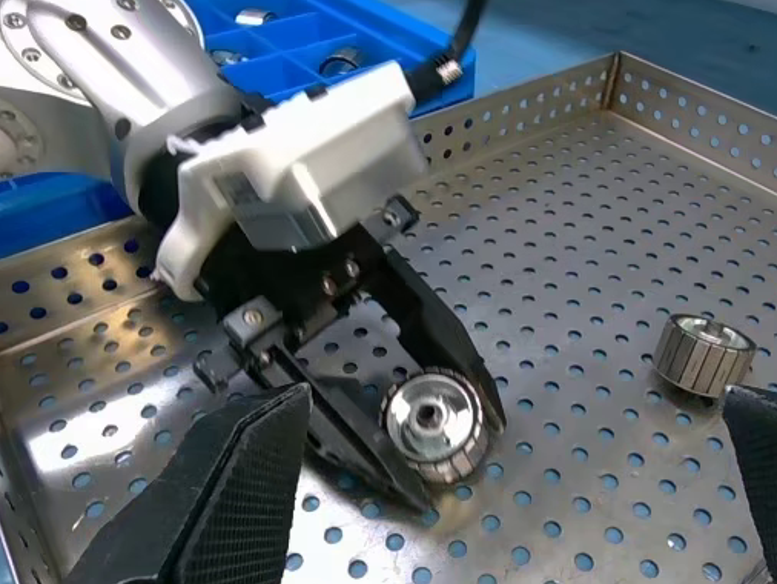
Q: need width of the metal roller at pixel (702, 355)
Measure in meters.
A: The metal roller at pixel (702, 355) has a width of 0.035 m.
Q: What depth does the camera see the metal roller at pixel (702, 355) at in meters?
A: The scene depth at the metal roller at pixel (702, 355) is 0.228 m.
